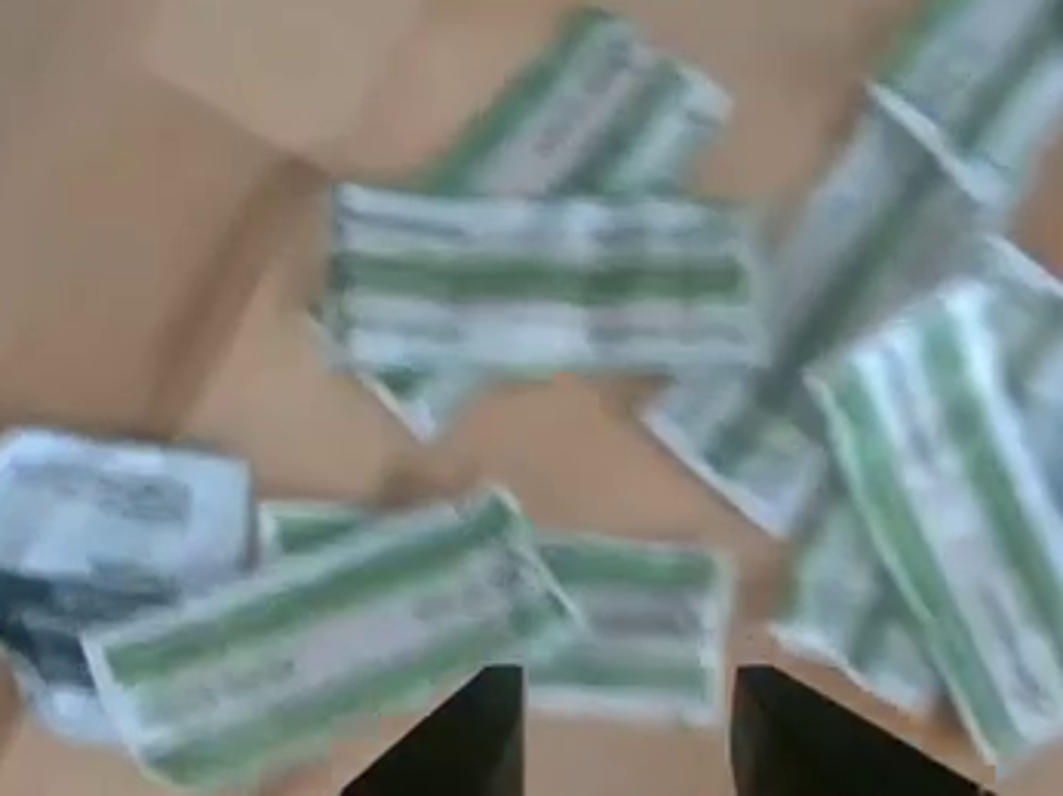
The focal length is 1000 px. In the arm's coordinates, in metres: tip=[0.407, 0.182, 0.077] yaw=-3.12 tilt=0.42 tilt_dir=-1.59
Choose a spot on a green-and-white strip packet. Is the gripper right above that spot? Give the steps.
Green-and-white strip packet: pixel (321, 643)
Where the gripper would land: (593, 658)
Gap right in the picture ≈ -0.050 m
Gap up in the picture ≈ 0.002 m
Picture right, in the arm's axes = (cos(yaw), sin(yaw)) = (cos(-3.12), sin(-3.12)) = (-1.000, -0.022)
Picture up, in the arm's axes = (-sin(yaw), cos(yaw)) = (0.022, -1.000)
Move = gap right × picture right + gap up × picture up = -0.050 × (-1.000, -0.022) + 0.002 × (0.022, -1.000) = (0.050, -0.001) m
Goal = tip + move = (0.407, 0.182) + (0.050, -0.001) = (0.457, 0.181) m
Length of the move = √(0.050² + (-0.001)²) = 0.050 m
Lined up (within 0.02 m)? 0.050 ≥ 0.02, so no
